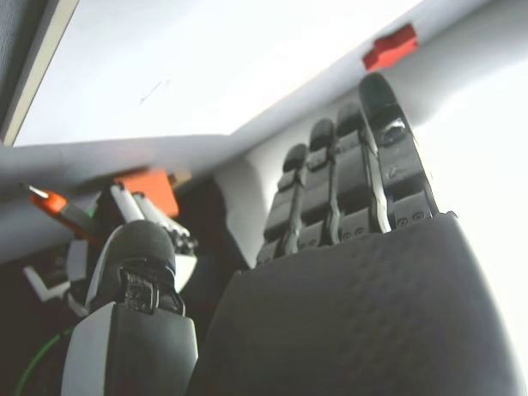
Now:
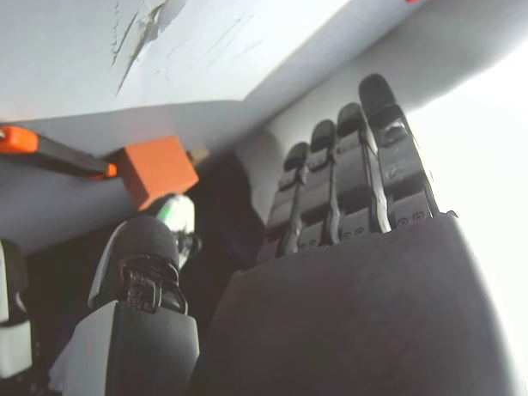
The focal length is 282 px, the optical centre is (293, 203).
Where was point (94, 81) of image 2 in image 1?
[118, 118]
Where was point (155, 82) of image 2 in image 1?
[164, 121]
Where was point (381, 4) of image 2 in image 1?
[347, 70]
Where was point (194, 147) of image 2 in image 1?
[179, 170]
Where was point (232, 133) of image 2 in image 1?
[214, 160]
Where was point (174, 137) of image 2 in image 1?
[165, 161]
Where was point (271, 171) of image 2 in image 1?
[247, 195]
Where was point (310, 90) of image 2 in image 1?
[287, 128]
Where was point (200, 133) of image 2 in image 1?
[187, 159]
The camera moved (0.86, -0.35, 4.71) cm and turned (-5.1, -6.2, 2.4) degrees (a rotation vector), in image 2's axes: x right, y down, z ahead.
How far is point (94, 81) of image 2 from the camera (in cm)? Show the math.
Same point in image 1: (118, 118)
Lens distortion: small
Corrected for the turn = (118, 118) rotated by (5.1, 6.2, -2.4) degrees = (150, 102)
Shift in x = 150 - 94 = 56 px
Pixels from centre = 150 - 293 = -143 px
Depth = (focal length * move right - pixels from centre * move ahead) / shift = (282 * 0.86 - (-143) * 4.71) / 56 = (242.52 - (-673.53)) / 56 = 916.05 / 56 = 16.4 cm
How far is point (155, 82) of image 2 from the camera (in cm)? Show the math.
Same point in image 1: (164, 121)
Lens distortion: small
Corrected for the turn = (164, 121) rotated by (5.1, 6.2, -2.4) degrees = (192, 102)
Shift in x = 192 - 155 = 37 px
Pixels from centre = 192 - 293 = -101 px
Depth = (focal length * move right - pixels from centre * move ahead) / shift = (282 * 0.86 - (-101) * 4.71) / 37 = (242.52 - (-475.71)) / 37 = 718.23 / 37 = 19.4 cm
